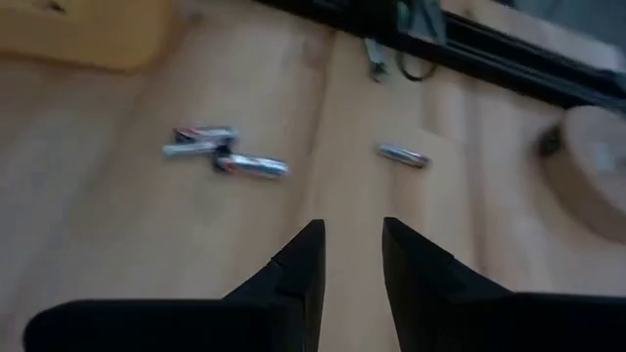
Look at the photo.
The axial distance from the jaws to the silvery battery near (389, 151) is 159 mm.
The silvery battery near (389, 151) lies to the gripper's right.
